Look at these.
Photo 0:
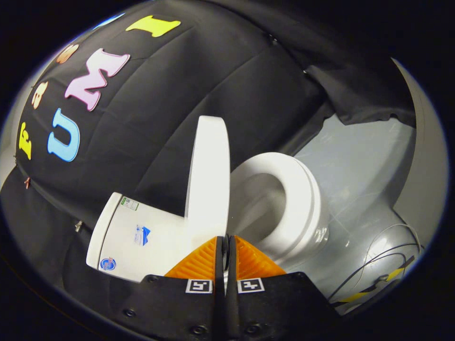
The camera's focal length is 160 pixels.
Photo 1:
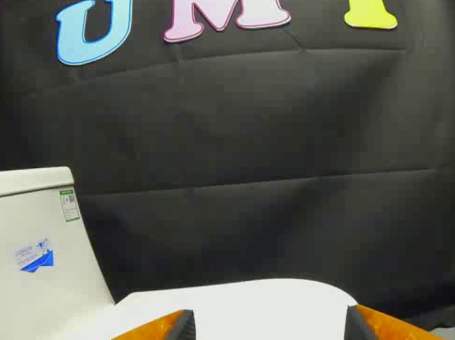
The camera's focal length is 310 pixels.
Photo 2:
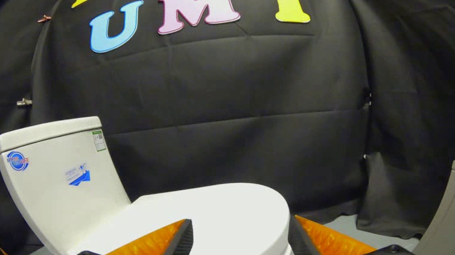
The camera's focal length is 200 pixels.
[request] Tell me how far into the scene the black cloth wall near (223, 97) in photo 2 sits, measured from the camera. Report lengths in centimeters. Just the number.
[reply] 82.6
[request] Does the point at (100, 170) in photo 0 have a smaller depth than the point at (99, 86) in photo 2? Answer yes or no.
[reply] Yes
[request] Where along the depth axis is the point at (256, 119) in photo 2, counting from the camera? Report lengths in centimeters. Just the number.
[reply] 83.3
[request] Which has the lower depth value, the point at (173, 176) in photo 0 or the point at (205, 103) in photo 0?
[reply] point at (205, 103) in photo 0
